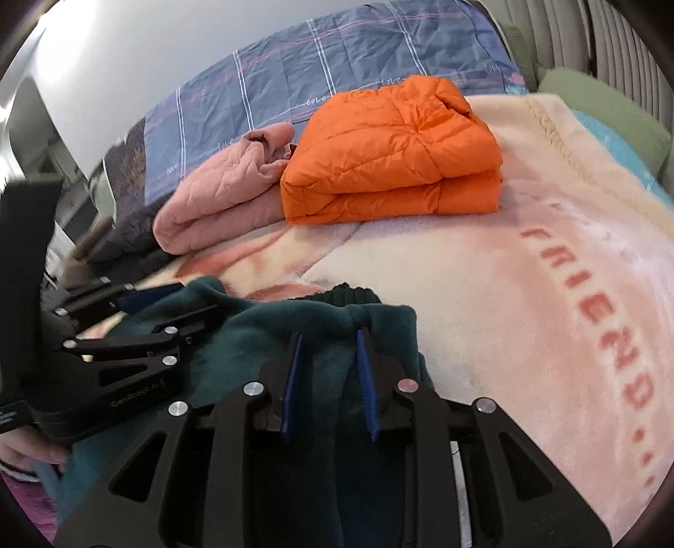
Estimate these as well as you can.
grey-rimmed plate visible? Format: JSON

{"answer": false}

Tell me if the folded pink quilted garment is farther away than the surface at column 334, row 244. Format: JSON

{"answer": true}

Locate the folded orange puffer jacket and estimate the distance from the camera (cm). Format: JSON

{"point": [392, 156], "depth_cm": 20}

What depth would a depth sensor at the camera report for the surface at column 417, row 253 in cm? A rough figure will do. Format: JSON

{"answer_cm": 20}

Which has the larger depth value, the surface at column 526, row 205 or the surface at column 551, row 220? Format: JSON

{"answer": "surface at column 526, row 205"}

